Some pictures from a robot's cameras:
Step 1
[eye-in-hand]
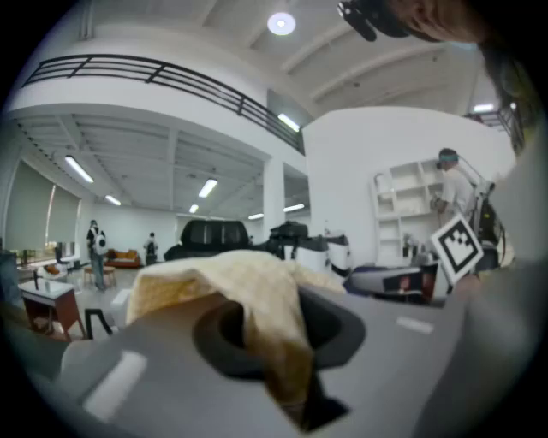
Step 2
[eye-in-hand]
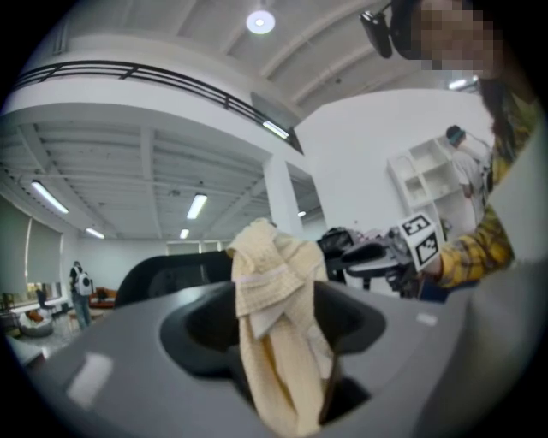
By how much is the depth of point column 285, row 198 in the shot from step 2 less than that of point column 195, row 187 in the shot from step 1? 1.99 m
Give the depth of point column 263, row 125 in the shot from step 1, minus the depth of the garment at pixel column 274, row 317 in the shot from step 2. 1.98 m
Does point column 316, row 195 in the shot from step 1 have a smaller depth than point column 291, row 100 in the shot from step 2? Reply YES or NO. YES
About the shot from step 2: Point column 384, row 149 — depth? about 1.33 m
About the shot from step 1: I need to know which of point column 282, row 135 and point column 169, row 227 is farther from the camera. point column 169, row 227
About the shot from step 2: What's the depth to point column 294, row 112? about 3.25 m
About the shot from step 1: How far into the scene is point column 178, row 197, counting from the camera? about 3.86 m
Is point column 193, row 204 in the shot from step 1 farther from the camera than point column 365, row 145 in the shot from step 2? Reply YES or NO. YES
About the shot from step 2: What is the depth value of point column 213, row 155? about 1.65 m
